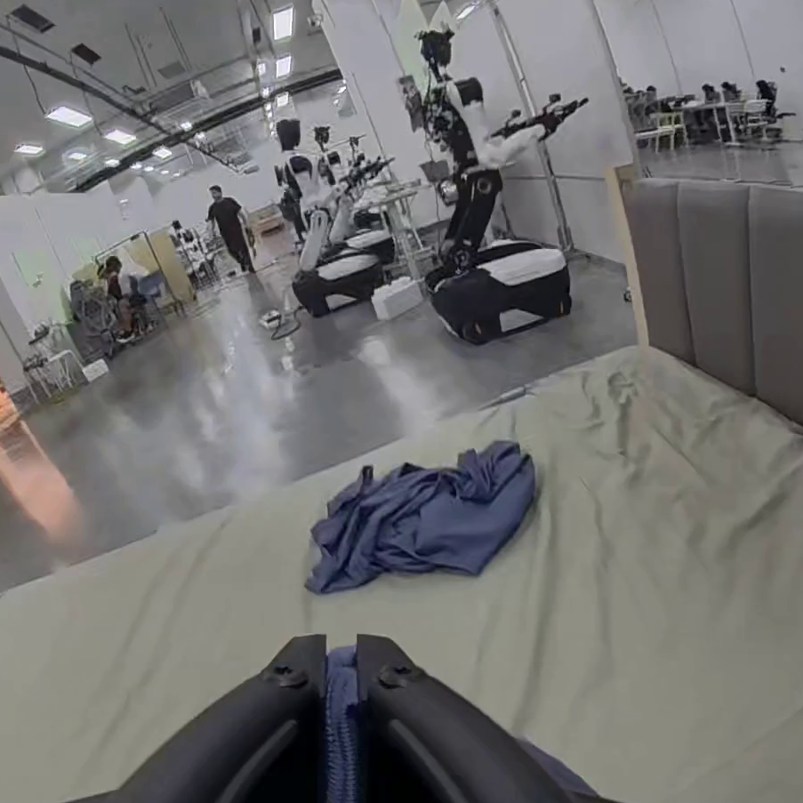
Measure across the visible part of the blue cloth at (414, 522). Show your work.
True size ≈ 33.2 cm
Endpoints: (314, 542), (533, 499)
Size in pixels = √((533 − 314)² + (542 − 499)²) = 223 px
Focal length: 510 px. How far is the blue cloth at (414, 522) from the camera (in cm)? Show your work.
Depth = focal length × true size ÷ size in pixels = 510 × 33.2 ÷ 223 = 75.9 cm
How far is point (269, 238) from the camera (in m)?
6.71
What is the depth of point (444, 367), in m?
2.35
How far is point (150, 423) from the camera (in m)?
3.35
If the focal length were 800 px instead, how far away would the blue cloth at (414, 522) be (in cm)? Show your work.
Depth = focal length × true size ÷ size in pixels = 800 × 33.2 ÷ 223 = 119.1 cm
